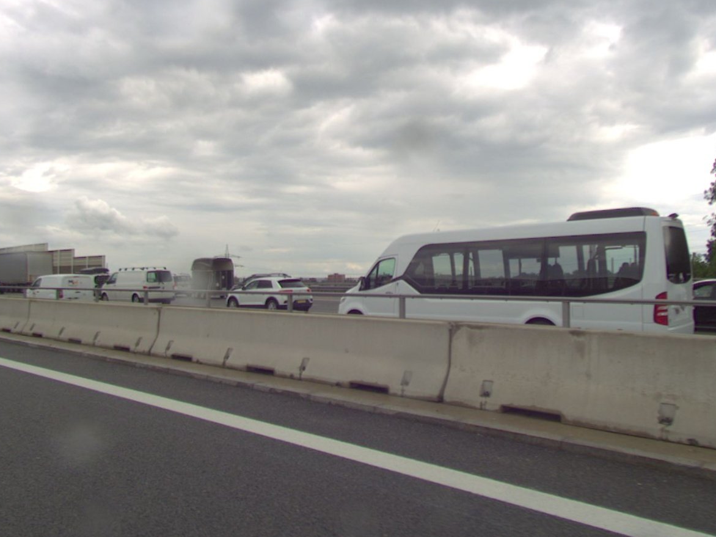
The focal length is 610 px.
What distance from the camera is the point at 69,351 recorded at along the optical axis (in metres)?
12.4

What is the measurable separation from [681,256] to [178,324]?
863 cm

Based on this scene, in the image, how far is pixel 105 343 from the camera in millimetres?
11402

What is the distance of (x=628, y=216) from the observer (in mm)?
11275

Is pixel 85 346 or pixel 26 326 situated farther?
pixel 26 326

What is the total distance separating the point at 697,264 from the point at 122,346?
33.2ft

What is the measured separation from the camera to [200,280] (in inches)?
1583

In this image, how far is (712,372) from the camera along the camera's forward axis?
4.84 meters

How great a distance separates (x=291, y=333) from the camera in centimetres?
816

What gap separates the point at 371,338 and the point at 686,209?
694cm

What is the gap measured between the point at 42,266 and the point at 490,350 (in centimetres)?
6232

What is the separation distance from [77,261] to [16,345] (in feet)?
220

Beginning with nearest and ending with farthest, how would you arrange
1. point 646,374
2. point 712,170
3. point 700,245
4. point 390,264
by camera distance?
point 646,374 < point 700,245 < point 390,264 < point 712,170

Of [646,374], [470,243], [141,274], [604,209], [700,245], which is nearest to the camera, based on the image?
[646,374]

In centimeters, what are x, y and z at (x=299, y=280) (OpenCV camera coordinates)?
(-235, 48, 2452)

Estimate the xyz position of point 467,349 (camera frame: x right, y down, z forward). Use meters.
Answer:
(1.13, 0.82, 6.33)

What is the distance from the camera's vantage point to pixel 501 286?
1304 cm

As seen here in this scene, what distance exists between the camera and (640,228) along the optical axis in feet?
36.4

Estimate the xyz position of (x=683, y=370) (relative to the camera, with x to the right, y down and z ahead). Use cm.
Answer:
(264, 81, 497)

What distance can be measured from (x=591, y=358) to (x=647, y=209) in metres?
6.76

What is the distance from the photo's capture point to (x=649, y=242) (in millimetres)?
12457

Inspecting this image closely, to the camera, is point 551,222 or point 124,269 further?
point 124,269

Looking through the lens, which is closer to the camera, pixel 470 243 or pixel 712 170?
pixel 470 243
